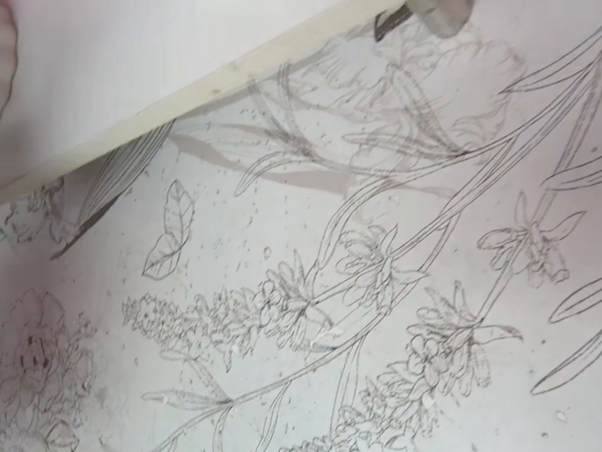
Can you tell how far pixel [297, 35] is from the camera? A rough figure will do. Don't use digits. Twenty centimetres
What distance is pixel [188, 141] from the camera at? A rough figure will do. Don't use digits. Thirty-three centimetres
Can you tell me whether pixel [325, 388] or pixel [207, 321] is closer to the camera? Pixel [325, 388]
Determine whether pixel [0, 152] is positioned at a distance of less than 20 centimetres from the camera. No
